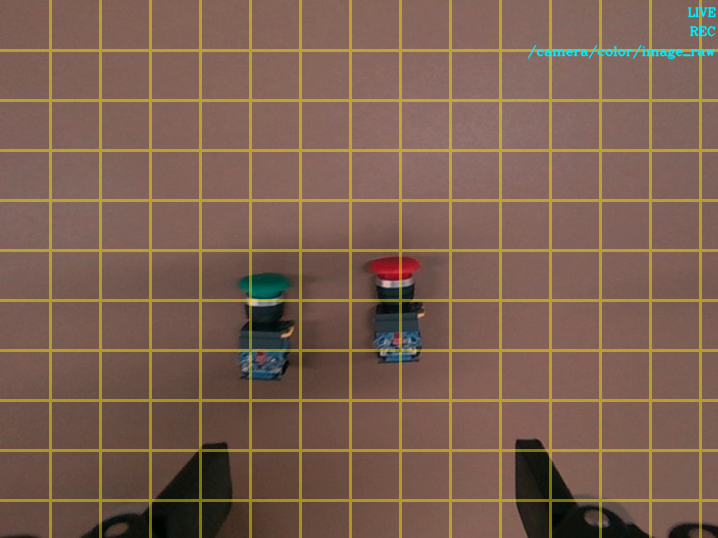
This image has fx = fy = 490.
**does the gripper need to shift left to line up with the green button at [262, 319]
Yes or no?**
Yes

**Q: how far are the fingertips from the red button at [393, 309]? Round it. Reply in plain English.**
About 21 centimeters straight-line.

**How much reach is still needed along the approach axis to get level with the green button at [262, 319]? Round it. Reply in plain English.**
21 centimeters along the approach axis.

